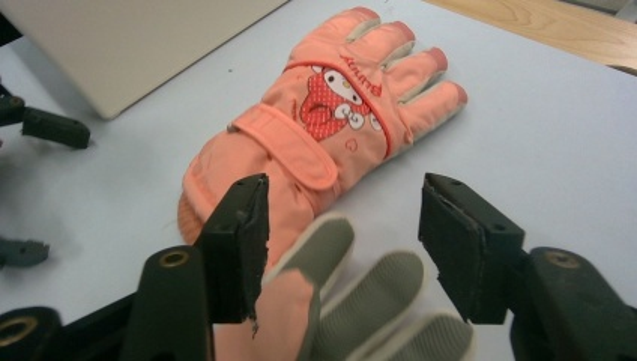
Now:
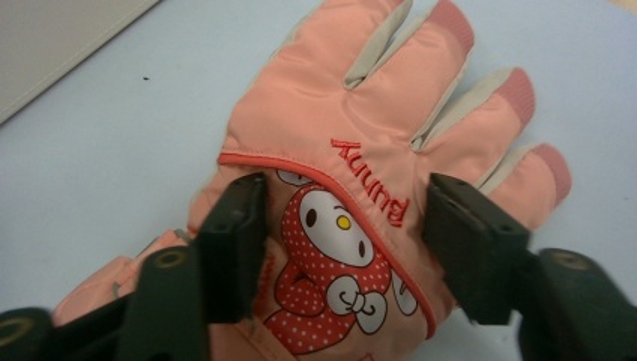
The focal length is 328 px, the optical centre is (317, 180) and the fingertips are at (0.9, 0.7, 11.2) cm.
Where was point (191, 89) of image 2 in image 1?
[257, 74]
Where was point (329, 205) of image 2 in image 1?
[340, 77]
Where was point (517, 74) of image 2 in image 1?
[436, 49]
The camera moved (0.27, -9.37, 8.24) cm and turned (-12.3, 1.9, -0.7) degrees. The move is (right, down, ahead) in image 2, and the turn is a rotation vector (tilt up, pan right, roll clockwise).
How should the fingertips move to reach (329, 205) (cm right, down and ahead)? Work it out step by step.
Match in image 1: (340, 77)
Lens distortion: small
Corrected for the turn = (340, 77) rotated by (12.3, -1.9, 0.7) degrees = (333, -7)
Disparity in y = -7 − 205 = -212 px
Pixels from centre = -7 − 180 = -187 px
Depth = (focal length × move down − pixels from centre × move ahead) ÷ disparity = (328 × (-9.37) − (-187) × 8.24) ÷ (-212) = (-3073.36 − (-1540.88)) ÷ (-212) = -1532.48 ÷ (-212) = 7.2 cm
Right of the camera = (x − centre x) × depth ÷ focal length = (329 − 317) × 7.2 ÷ 328 = 0.3 cm
Down from the camera = (y − centre y) × depth ÷ focal length = (205 − 180) × 7.2 ÷ 328 = 0.5 cm
Offset = (right, down, depth) − fingertips = (0.3, 0.5, 7.2) − (0.9, 0.7, 11.2) = (-0.6, -0.2, -4.0) cm
Is that point where the fingertips would close? maybe
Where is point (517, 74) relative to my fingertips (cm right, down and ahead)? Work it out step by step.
Match in image 1: (436, 49)
Lens distortion: small
Corrected for the turn = (436, 49) rotated by (12.3, -1.9, 0.7) degrees = (439, -38)
Disparity in y = -38 − 74 = -112 px
Pixels from centre = -38 − 180 = -218 px
Depth = (focal length × move down − pixels from centre × move ahead) ÷ disparity = (328 × (-9.37) − (-218) × 8.24) ÷ (-112) = (-3073.36 − (-1796.32)) ÷ (-112) = -1277.04 ÷ (-112) = 11.4 cm
Right of the camera = (x − centre x) × depth ÷ focal length = (517 − 317) × 11.4 ÷ 328 = 7.0 cm
Down from the camera = (y − centre y) × depth ÷ focal length = (74 − 180) × 11.4 ÷ 328 = -3.7 cm
Offset = (right, down, depth) − fingertips = (7.0, -3.7, 11.4) − (0.9, 0.7, 11.2) = (6.1, -4.4, 0.2) cm
Is that point where the fingertips would close? no
